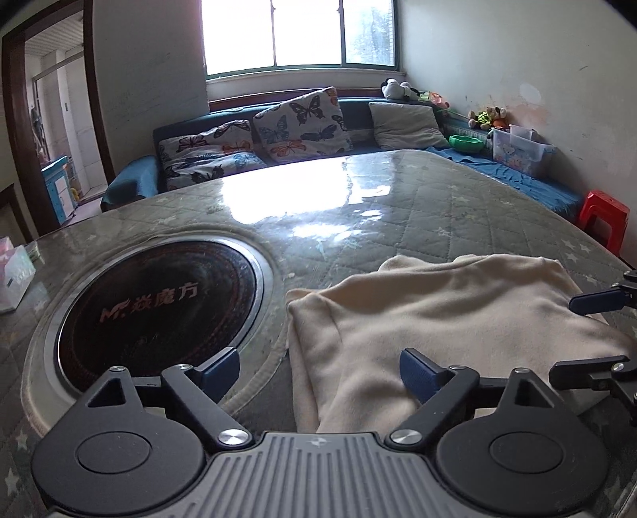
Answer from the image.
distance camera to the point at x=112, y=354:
20.1 cm
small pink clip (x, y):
not in frame
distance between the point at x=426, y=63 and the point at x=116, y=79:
270.9 cm
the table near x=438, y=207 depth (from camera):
37.9 cm
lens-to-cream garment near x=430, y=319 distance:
18.6 cm
